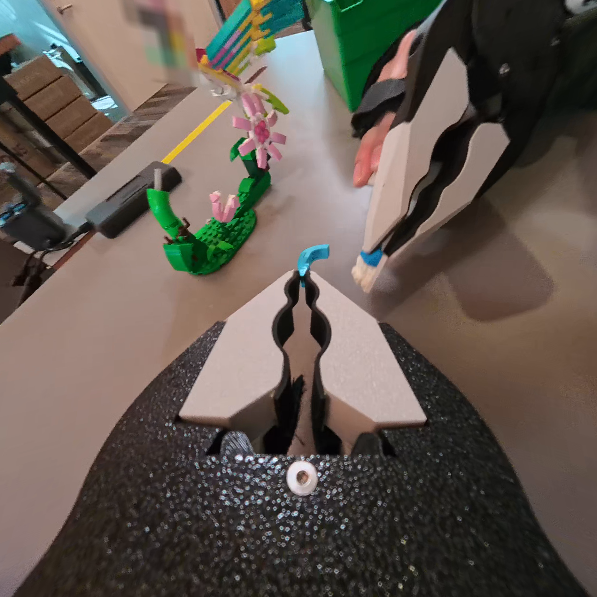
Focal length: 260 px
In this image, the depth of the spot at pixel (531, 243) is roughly 172 mm.
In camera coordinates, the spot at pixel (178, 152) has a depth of 427 mm.
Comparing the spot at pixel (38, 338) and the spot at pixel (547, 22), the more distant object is the spot at pixel (38, 338).
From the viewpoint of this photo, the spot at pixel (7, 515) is 178 mm away.
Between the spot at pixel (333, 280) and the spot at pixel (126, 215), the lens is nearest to the spot at pixel (333, 280).
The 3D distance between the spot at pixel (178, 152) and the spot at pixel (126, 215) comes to 163 mm.
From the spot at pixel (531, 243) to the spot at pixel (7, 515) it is 402 mm.
